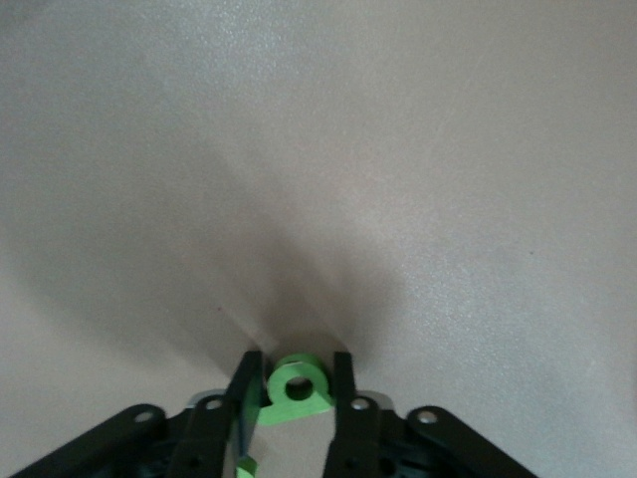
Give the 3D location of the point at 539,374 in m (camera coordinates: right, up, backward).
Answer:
(0.090, -0.054, -0.158)

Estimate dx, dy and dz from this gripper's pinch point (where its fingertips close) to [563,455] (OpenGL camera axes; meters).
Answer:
(0.115, -0.030, -0.001)

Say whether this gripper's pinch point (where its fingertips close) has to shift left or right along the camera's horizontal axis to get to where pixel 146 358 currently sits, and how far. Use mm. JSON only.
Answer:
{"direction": "left", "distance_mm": 60}

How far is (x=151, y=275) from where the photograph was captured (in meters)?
0.148

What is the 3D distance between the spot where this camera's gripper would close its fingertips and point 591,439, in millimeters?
128

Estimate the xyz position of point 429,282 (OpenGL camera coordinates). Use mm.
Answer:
(42, -15, -150)

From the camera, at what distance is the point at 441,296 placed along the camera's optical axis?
15.1 cm

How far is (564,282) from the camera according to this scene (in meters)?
0.150

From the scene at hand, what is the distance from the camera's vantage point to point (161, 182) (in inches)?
5.54

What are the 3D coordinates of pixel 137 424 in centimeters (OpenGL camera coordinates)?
(-5.0, -5.0, -10.5)

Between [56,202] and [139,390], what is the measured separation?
0.265 ft

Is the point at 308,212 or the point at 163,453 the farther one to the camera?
the point at 308,212

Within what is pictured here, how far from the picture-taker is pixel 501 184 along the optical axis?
0.467ft

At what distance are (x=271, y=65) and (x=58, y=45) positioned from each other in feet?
0.239

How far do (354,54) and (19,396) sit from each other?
0.188 meters

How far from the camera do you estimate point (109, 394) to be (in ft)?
0.516

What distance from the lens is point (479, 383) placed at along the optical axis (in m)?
0.159

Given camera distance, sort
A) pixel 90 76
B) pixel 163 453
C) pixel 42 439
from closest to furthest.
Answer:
pixel 163 453 → pixel 90 76 → pixel 42 439

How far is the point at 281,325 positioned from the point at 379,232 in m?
0.053

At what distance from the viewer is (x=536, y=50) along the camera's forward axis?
5.24 inches

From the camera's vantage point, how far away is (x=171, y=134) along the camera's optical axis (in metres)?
0.137

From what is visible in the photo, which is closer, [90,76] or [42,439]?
[90,76]

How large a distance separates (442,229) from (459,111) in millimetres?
43

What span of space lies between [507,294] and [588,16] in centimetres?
10.1

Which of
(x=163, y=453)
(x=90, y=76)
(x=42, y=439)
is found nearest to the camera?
(x=163, y=453)

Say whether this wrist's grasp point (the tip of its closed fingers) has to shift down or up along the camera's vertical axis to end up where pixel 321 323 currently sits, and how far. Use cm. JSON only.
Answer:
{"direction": "up", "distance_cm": 3.1}
